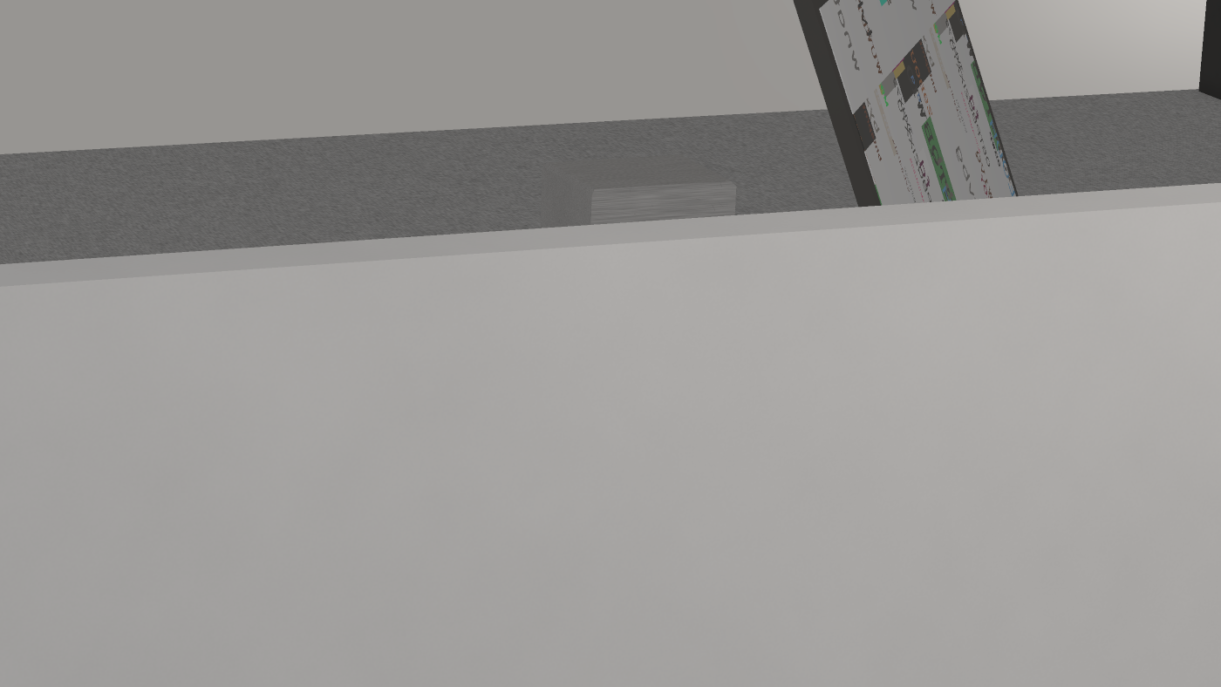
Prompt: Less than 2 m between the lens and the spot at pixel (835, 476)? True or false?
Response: true

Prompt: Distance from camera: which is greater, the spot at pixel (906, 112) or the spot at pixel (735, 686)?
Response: the spot at pixel (906, 112)

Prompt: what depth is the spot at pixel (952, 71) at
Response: 1.84 m

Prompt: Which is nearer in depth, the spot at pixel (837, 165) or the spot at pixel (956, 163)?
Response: the spot at pixel (956, 163)

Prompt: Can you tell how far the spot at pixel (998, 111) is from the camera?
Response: 6.75 m

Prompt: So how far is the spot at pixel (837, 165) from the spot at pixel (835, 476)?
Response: 5.33 m

